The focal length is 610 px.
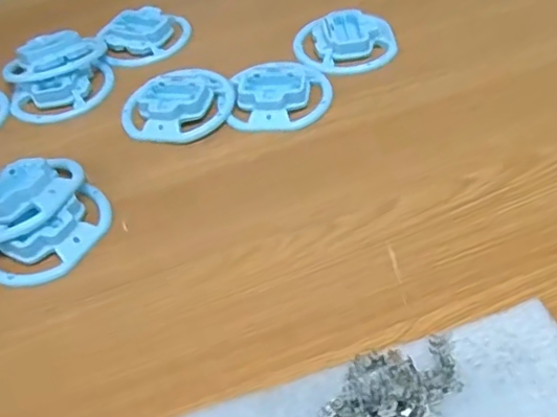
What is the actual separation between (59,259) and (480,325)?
301mm

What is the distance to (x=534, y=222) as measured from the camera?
445 mm

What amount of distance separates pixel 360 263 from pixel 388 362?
0.287ft

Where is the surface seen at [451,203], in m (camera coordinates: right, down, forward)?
(0.132, -0.004, 0.462)

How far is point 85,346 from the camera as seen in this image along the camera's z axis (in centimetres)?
40.6

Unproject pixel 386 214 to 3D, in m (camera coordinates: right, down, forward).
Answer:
(0.082, 0.005, 0.459)

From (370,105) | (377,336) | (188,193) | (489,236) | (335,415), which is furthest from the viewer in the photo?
(370,105)

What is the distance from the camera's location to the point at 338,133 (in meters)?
0.528

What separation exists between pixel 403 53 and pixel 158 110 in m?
0.246

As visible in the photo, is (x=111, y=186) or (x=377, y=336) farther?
(x=111, y=186)

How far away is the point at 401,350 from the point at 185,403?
0.439 feet

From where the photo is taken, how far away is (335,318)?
40.1 centimetres

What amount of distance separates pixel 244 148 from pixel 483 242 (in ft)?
0.688

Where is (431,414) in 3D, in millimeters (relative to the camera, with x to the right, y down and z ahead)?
(86, 115, 339)

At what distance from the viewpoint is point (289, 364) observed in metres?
0.377

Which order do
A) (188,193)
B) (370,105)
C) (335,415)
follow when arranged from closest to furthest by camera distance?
(335,415) < (188,193) < (370,105)

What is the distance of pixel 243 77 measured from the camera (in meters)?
0.575

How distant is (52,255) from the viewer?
0.458m

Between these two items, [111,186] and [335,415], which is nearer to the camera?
[335,415]

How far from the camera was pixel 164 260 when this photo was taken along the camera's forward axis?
1.477 ft

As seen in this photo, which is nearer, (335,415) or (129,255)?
(335,415)

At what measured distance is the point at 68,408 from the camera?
1.238 ft

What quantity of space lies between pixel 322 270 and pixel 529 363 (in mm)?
144
